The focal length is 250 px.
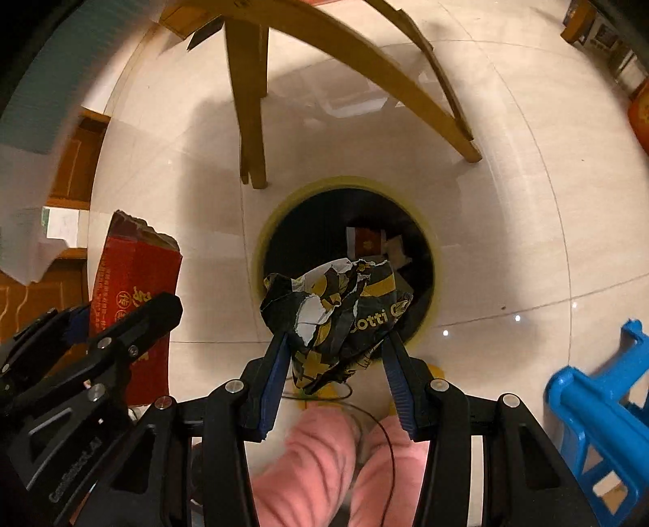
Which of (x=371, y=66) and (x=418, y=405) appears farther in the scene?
(x=371, y=66)

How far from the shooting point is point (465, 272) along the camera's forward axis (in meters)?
0.468

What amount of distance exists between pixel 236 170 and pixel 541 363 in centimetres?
95.1

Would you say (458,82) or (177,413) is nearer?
(177,413)

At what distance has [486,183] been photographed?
43.7 centimetres

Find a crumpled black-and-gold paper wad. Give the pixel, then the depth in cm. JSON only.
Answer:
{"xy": [341, 316], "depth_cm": 11.0}

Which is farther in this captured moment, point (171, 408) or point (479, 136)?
point (479, 136)

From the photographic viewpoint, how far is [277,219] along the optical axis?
1.016 feet

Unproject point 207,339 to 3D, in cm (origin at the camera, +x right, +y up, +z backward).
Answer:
(-39.5, -18.7, -68.3)

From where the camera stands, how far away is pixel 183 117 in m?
0.730

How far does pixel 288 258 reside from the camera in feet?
1.198

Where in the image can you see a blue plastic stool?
(600, 410)

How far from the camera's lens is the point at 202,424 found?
0.062 meters

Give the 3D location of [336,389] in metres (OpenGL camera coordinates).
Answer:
(0.002, -0.254, -0.533)

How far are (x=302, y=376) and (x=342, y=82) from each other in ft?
2.287

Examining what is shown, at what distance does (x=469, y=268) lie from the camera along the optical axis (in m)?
0.465

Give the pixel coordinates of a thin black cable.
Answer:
(390,446)

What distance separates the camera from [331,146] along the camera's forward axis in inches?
20.89

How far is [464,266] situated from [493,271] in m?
0.068

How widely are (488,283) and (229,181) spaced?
717mm
